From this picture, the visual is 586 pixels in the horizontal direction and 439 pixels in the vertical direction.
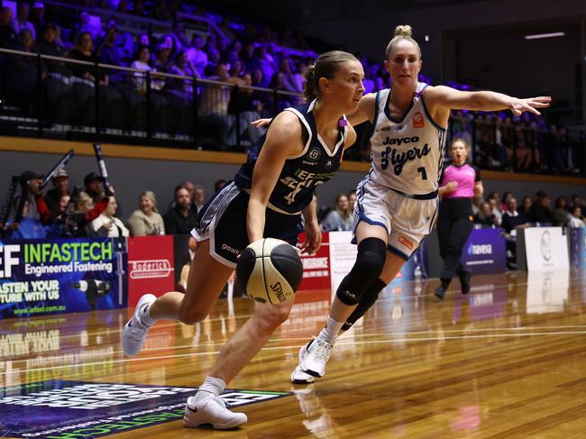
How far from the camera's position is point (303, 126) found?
4199mm

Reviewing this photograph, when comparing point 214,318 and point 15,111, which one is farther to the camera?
point 15,111

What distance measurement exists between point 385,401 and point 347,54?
1.75 meters

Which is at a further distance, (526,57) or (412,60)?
(526,57)

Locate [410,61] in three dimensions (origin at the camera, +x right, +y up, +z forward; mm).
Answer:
(714, 958, 5488)

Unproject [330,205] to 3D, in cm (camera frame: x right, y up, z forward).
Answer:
(68, 25, 1655)

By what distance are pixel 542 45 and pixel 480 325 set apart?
2229cm

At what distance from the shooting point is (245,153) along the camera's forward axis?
15.1 meters

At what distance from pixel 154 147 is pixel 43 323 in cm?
482

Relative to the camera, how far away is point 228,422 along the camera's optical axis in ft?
13.0

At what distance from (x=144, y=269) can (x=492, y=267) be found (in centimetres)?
842

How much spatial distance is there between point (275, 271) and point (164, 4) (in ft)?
49.8

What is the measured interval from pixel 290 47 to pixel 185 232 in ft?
29.5

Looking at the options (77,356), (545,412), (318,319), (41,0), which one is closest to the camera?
(545,412)

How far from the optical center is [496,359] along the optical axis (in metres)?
5.99

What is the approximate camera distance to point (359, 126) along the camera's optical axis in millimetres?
15281

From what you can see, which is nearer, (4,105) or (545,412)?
(545,412)

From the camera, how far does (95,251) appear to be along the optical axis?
10.9m

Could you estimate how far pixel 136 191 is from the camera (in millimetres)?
13844

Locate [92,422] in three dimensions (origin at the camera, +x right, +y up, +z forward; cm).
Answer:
(-92, -93, 416)

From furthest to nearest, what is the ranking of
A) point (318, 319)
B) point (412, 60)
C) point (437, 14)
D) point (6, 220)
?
point (437, 14) > point (6, 220) > point (318, 319) > point (412, 60)

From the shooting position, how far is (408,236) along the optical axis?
5746 mm

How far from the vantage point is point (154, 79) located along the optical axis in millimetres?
13625
